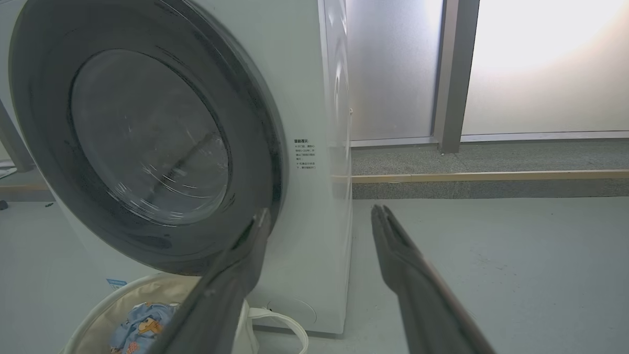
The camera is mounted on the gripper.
- the spot at pixel [267, 169] distance from lens: 37 centimeters.
- estimated depth of the spot at pixel [452, 202]: 108 centimeters.
- nearer item, the spot at pixel [174, 86] vs the spot at pixel [437, 25]: The spot at pixel [174, 86].
